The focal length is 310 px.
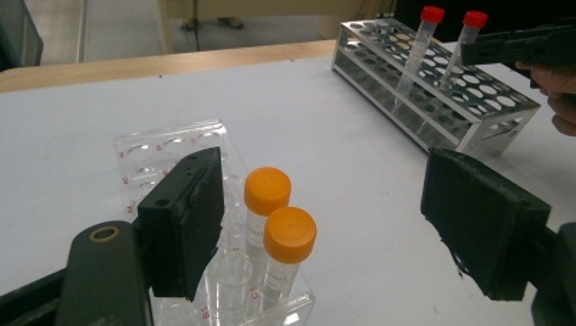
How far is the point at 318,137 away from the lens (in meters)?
0.363

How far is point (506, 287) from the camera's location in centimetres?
7.1

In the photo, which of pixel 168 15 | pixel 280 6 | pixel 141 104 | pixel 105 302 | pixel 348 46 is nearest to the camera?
pixel 105 302

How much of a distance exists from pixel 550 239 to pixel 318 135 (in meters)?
0.304

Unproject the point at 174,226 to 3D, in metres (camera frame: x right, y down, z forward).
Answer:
(-0.024, 0.014, 0.067)

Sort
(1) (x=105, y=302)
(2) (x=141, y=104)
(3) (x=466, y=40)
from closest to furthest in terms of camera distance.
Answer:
(1) (x=105, y=302)
(3) (x=466, y=40)
(2) (x=141, y=104)

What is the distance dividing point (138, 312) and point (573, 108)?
0.403 m

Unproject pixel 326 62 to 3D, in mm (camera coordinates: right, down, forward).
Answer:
(63, -164, 507)

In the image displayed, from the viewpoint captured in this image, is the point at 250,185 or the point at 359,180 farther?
the point at 359,180

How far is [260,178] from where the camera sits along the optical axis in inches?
5.49

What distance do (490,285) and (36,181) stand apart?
335mm

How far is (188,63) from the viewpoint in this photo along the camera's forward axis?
48.9 centimetres

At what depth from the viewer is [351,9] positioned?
1670 millimetres

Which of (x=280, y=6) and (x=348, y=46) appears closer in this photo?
(x=348, y=46)

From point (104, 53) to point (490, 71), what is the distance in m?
1.991

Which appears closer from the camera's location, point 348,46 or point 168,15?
point 348,46

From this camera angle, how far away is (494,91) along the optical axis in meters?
0.335

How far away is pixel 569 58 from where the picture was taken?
26.8cm

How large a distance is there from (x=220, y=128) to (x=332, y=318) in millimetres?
162

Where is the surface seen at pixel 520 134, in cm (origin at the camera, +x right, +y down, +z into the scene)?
(31.6, -3.9, 41.6)

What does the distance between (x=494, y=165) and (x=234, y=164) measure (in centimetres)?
31.2

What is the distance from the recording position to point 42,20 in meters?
2.059

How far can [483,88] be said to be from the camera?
33.6cm
